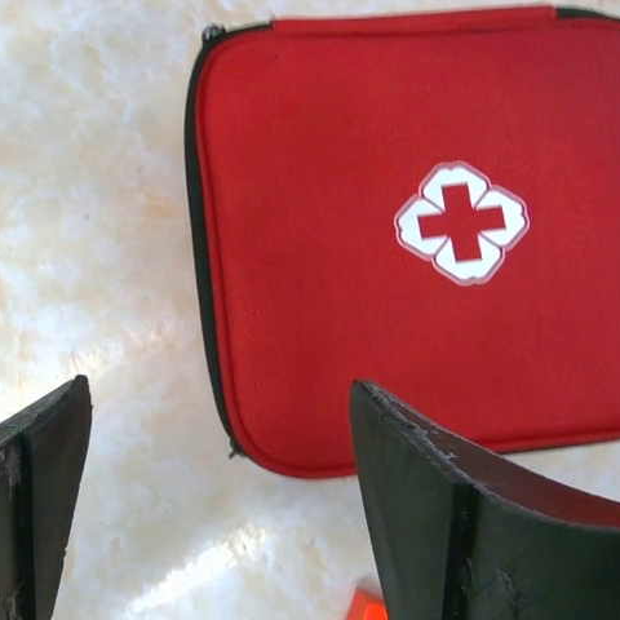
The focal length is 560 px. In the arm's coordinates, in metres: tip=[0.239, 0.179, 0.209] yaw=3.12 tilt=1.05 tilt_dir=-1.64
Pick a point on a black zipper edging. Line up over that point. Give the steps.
Black zipper edging: at (216, 32)
Going straight down, the gripper lands at: (197, 405)
Gap right in the image ≈ 0.004 m
Gap up in the image ≈ 0.183 m
Image right, in the arm's axes = (cos(yaw), sin(yaw)) = (cos(3.12), sin(3.12)) = (-1.000, 0.022)
Image up, in the arm's axes = (-sin(yaw), cos(yaw)) = (-0.022, -1.000)
Move = gap right × image right + gap up × image up = 0.004 × (-1.000, 0.022) + 0.183 × (-0.022, -1.000) = (-0.008, -0.183) m
Goal = tip + move = (0.239, 0.179) + (-0.008, -0.183) = (0.231, -0.004) m
Distance to move = √((-0.008)² + (-0.183)²) = 0.183 m
Lined up before moving (within 0.02 m)? 0.183 ≥ 0.02, so no
